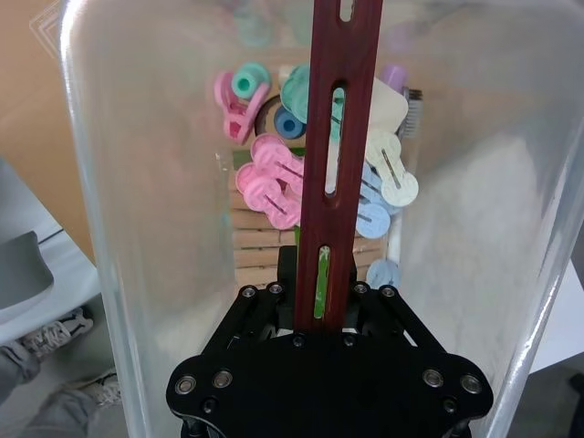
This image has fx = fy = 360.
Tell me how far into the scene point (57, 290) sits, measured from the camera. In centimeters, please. 75.3
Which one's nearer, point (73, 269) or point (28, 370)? point (73, 269)
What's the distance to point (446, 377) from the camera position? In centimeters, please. 10.9
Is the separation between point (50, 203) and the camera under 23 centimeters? No.
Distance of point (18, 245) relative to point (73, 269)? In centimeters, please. 29.4
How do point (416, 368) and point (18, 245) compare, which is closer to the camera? point (416, 368)
